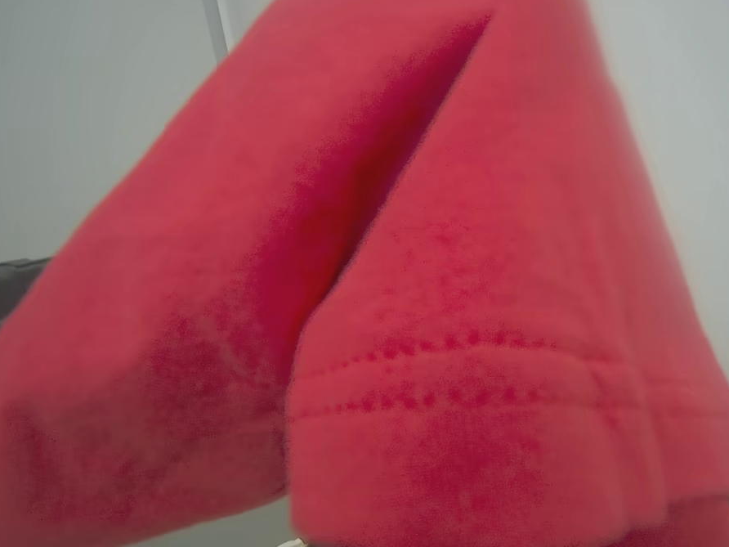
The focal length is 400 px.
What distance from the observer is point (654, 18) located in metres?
0.399

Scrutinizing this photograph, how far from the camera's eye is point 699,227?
0.428m

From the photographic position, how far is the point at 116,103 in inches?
28.84

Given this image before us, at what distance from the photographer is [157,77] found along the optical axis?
74.8cm

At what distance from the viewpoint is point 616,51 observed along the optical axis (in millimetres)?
434

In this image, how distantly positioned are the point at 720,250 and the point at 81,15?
96.8cm

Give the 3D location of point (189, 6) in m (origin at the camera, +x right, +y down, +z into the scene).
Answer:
(-0.299, -0.460, 0.763)

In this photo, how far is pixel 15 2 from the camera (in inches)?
25.86

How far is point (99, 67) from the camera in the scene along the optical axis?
0.717 m

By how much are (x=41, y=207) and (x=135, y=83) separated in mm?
249

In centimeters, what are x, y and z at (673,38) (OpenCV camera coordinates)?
(32.5, -25.3, 39.3)

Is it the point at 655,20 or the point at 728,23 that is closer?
the point at 728,23

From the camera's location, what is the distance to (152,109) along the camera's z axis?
75.1 centimetres

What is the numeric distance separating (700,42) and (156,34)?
0.792 meters

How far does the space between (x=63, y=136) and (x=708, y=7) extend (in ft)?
2.926

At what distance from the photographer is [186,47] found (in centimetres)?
76.3

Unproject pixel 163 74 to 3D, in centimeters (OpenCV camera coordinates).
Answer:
(-33.6, -33.5, 75.2)

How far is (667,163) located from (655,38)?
0.445ft

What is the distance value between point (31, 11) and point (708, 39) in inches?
35.64
